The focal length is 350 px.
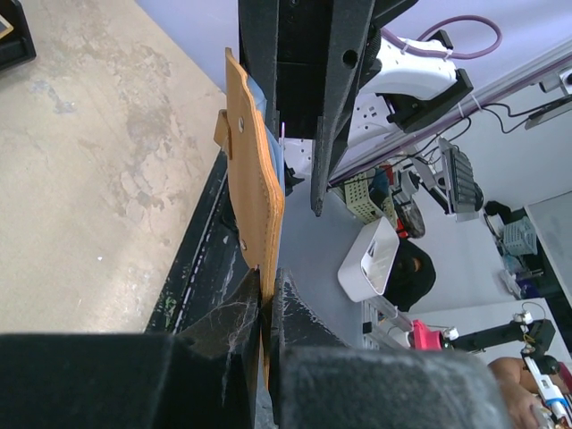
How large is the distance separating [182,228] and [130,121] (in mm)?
201

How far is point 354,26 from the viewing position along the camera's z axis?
17.1 cm

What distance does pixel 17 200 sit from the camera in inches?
15.94

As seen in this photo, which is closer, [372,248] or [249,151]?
[249,151]

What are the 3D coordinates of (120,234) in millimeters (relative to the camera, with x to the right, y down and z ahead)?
(-241, 24, 490)

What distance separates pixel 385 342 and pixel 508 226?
332.3cm

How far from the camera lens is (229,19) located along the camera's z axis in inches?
29.55

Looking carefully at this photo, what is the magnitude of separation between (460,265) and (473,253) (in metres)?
0.14

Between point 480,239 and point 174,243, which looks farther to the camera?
point 480,239

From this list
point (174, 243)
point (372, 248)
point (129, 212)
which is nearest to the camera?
point (129, 212)

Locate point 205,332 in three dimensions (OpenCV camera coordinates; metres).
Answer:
(-0.019, 0.026, 0.078)

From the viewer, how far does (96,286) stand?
438mm

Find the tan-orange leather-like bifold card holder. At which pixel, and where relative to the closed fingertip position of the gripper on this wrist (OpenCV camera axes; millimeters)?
[256, 182], offset (-4, -37, -24)

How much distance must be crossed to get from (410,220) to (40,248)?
6.372ft

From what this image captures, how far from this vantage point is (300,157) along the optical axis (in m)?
0.61

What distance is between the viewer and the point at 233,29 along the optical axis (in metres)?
0.76

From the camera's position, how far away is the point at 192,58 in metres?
0.81

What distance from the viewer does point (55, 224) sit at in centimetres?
42.8
